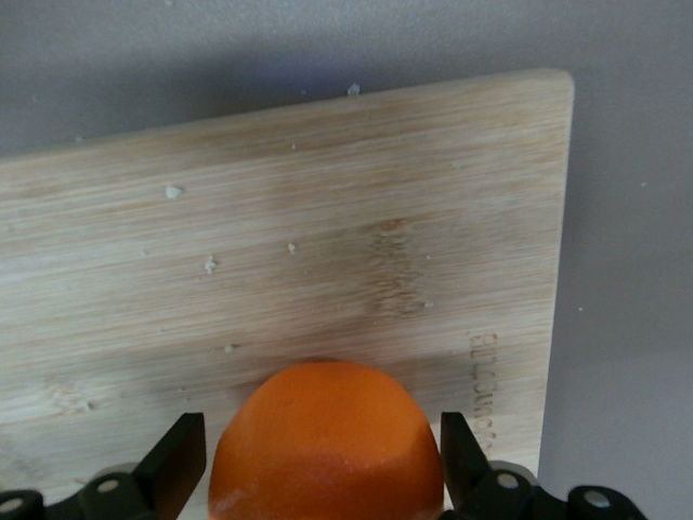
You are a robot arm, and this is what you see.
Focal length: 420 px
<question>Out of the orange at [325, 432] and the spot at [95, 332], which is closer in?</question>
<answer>orange at [325, 432]</answer>
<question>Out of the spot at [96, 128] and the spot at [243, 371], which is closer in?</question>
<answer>spot at [96, 128]</answer>
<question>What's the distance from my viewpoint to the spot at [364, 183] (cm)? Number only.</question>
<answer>12.1</answer>
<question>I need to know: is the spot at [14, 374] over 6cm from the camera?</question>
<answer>Yes</answer>
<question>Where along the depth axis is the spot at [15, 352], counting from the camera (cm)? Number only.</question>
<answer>14.0</answer>
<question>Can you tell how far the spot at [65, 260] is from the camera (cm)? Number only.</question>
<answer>12.6</answer>
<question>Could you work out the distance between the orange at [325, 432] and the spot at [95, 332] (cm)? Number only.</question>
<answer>8.4</answer>
